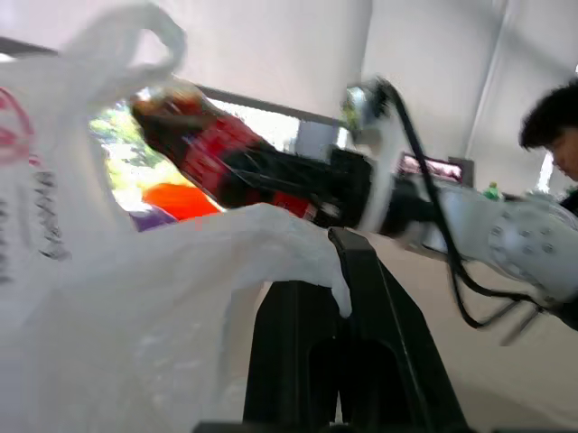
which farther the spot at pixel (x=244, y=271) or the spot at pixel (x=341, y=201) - The spot at pixel (x=341, y=201)
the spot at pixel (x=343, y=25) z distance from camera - 96.7 cm
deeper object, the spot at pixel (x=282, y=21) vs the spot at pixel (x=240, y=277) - The spot at pixel (x=282, y=21)
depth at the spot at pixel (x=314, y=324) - 6.4 cm
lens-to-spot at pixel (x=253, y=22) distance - 81.1 cm
